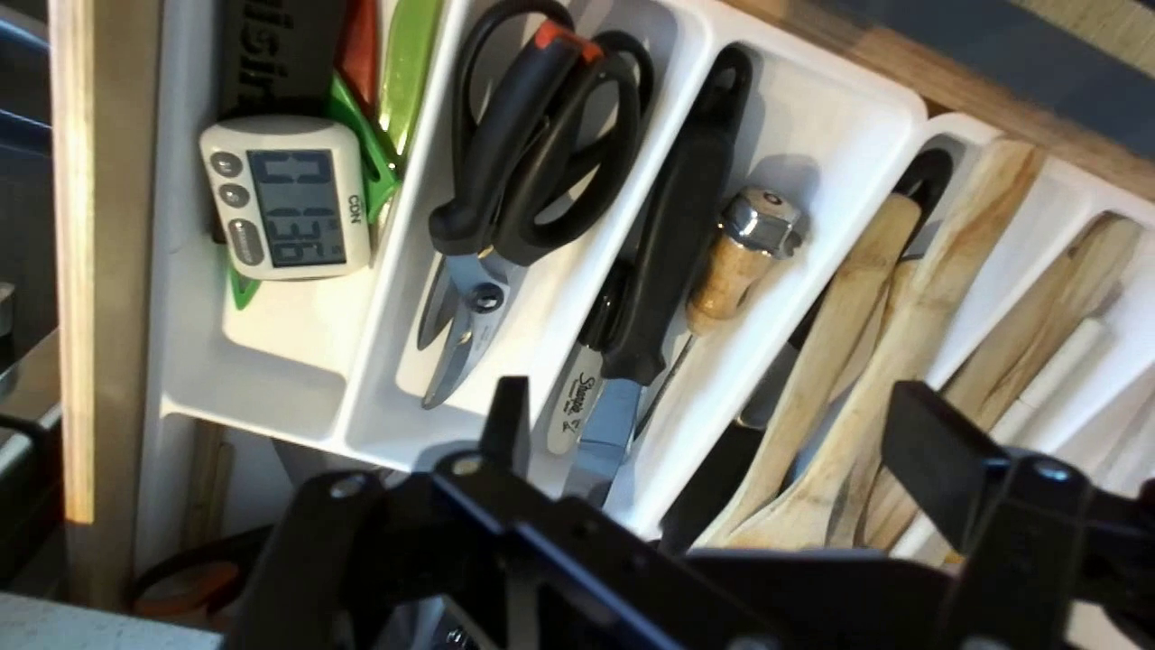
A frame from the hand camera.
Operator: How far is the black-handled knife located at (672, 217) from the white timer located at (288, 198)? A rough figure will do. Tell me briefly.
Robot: 174 millimetres or so.
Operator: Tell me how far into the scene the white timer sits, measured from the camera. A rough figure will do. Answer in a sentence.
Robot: I'd estimate 298 millimetres.
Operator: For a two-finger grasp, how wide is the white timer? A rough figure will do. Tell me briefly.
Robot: Best guess: 63 millimetres.
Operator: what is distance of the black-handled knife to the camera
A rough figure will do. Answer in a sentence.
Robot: Its depth is about 303 millimetres.
